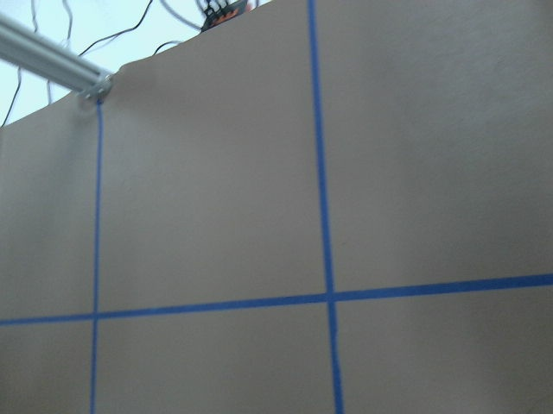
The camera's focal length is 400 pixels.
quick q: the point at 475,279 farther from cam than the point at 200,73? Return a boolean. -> false
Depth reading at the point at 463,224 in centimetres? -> 39.5 centimeters
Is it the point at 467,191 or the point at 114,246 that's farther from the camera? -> the point at 114,246
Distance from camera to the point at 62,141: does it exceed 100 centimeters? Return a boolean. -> false
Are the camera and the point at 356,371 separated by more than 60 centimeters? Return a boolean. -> false
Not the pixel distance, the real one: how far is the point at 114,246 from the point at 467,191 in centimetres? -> 50.9 centimeters
